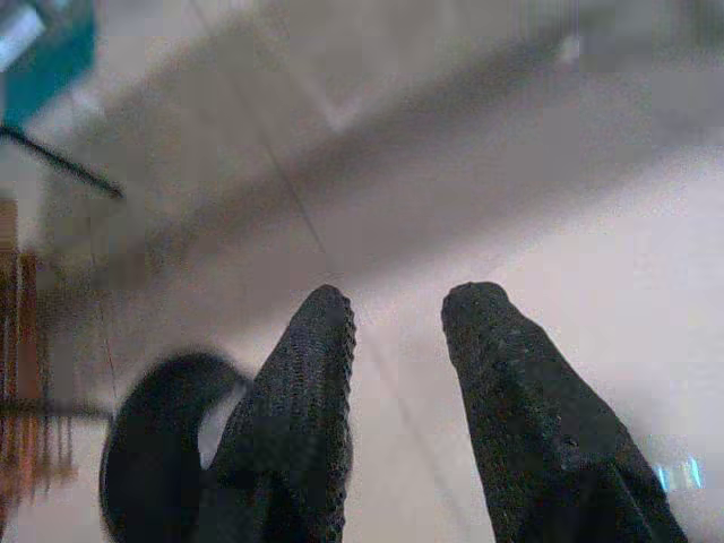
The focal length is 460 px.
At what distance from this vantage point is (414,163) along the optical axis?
85.2cm

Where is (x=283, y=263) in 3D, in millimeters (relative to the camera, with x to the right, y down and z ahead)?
(-161, -19, 897)

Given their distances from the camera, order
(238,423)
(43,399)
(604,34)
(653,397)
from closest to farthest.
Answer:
(238,423)
(653,397)
(604,34)
(43,399)

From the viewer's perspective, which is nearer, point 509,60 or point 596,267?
point 596,267

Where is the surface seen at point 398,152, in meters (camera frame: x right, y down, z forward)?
(0.063, -0.229, 0.869)

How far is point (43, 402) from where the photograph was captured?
1.04m

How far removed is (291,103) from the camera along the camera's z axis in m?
1.02

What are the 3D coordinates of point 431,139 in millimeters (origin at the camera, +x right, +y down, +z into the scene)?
(123, -248, 854)

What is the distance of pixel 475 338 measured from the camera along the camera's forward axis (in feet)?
0.25

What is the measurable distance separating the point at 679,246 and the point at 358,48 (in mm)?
724

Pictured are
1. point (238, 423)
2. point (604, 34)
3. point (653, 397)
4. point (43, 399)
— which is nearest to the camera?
point (238, 423)

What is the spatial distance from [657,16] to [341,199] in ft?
2.17

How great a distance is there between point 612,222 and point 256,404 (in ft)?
2.35

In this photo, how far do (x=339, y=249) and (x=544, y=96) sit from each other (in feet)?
1.51

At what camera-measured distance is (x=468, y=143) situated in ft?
2.72

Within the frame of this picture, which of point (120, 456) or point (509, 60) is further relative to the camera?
point (509, 60)

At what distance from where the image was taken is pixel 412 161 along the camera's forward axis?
2.804ft

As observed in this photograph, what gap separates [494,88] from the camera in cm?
84.1

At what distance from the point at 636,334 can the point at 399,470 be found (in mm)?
382

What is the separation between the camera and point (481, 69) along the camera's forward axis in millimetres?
856

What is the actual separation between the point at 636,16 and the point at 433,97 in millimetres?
389

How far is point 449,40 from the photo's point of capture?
2.936 feet
